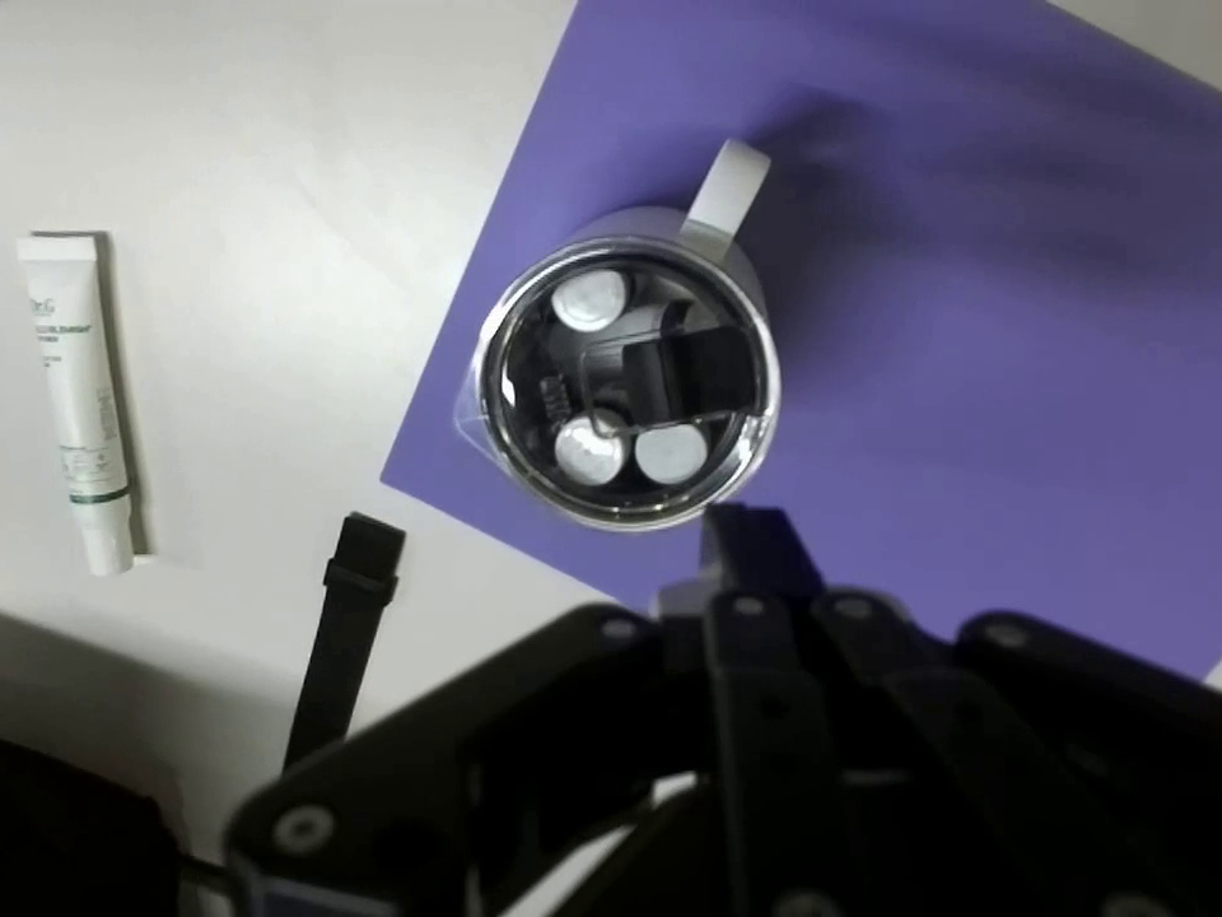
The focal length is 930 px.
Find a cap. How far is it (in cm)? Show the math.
Pixel: (103, 517)
Edges: (100, 503), (111, 575)
Apparent size = sqrt((111 - 100)^2 + (575 - 503)^2) = 73 px
Actual size ≈ 3.3 cm
Depth = focal length * actual size / apparent size = 930 * 3.3 / 73 = 42.0 cm
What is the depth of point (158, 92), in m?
0.35
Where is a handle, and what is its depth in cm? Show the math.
Pixel: (726, 195)
Edges: (698, 252), (750, 147)
Apparent size = sqrt((750 - 698)^2 + (252 - 147)^2) = 117 px
Actual size ≈ 3.3 cm
Depth = focal length * actual size / apparent size = 930 * 3.3 / 117 = 26.2 cm
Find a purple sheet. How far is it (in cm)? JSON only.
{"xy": [1071, 256], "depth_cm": 32.5}
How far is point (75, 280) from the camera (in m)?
0.37
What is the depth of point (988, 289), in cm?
33.2
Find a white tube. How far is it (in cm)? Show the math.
Pixel: (59, 256)
Edges: (55, 236), (111, 574)
Apparent size = sqrt((111 - 55)^2 + (574 - 236)^2) = 343 px
Actual size ≈ 14.4 cm
Depth = focal length * actual size / apparent size = 930 * 14.4 / 343 = 39.0 cm
